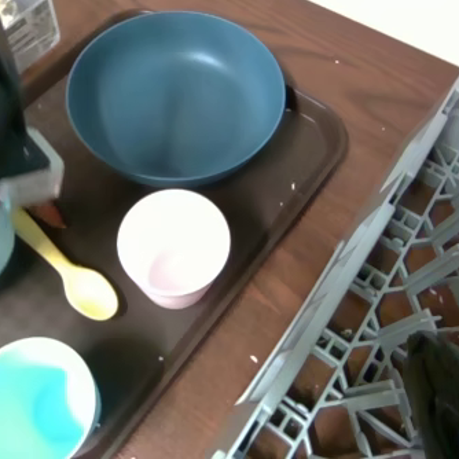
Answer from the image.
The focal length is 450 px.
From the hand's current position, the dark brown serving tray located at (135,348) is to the left.
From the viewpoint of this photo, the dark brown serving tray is 352 mm away.
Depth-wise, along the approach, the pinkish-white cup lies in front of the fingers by 236 mm.
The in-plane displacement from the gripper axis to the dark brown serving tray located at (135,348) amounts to 35 mm to the left and 175 mm down.
